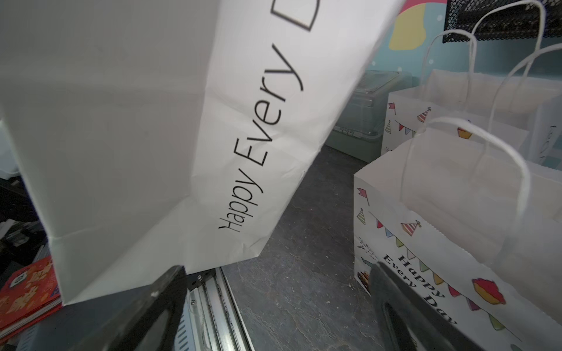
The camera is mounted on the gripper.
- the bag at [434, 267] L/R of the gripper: right
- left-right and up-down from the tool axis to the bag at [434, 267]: right: 0.170 m / down: 0.096 m
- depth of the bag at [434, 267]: 0.213 m
